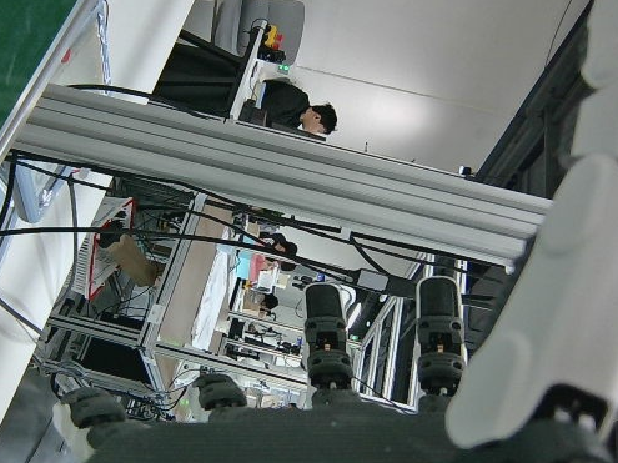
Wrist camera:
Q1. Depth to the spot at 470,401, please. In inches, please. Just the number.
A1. 3.4

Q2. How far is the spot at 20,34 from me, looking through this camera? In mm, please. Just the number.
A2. 333

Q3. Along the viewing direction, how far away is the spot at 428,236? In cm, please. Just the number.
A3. 50.2

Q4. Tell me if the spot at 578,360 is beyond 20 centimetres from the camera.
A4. No

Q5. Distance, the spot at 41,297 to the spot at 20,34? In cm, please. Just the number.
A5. 89.2

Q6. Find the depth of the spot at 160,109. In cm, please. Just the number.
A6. 53.4

